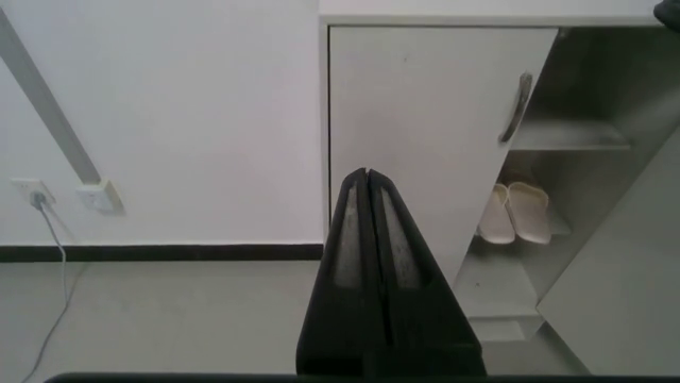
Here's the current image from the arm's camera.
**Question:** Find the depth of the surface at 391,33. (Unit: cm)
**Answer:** 36.4 cm.

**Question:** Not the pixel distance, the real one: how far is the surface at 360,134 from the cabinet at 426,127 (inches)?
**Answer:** 3.3 in.

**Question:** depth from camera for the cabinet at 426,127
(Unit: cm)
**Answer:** 44.5 cm.

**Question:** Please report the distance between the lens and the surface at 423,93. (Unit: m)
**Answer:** 0.412 m.

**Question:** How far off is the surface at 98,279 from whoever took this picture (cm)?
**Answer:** 100.6 cm.

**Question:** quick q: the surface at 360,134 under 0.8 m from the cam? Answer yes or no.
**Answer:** Yes.

